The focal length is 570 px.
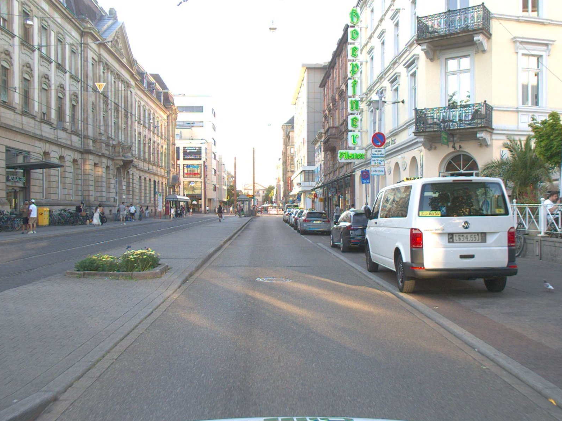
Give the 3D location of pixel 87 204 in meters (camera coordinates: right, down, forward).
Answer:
(-17.81, -0.53, 52.03)

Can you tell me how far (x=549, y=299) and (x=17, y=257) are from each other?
1338 centimetres

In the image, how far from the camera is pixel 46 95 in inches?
1748

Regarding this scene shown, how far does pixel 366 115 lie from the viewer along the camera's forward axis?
1597 inches

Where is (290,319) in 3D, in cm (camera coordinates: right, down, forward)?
(12, 139, 755)

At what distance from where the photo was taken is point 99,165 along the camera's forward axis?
182ft

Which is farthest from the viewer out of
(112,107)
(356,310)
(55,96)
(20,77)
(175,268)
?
(112,107)

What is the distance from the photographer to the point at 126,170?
64.1 metres

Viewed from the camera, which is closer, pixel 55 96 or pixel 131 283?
pixel 131 283

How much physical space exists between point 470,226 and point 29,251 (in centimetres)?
1372

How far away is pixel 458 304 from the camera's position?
885 cm

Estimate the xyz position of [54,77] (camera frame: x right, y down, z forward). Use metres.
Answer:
(-18.26, -10.29, 45.67)

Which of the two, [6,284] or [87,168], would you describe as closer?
[6,284]

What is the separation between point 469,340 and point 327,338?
62.5 inches

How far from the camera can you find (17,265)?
1361cm

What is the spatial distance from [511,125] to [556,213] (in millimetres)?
9892

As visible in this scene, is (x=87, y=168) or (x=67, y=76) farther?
(x=87, y=168)

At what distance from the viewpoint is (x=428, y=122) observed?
2493 cm

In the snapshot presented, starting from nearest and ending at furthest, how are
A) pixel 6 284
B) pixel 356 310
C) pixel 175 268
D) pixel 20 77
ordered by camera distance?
pixel 356 310, pixel 6 284, pixel 175 268, pixel 20 77

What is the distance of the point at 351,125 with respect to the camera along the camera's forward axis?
132 feet

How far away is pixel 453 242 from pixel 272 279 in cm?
384

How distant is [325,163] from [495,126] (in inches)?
1714

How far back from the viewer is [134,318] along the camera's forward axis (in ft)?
25.1
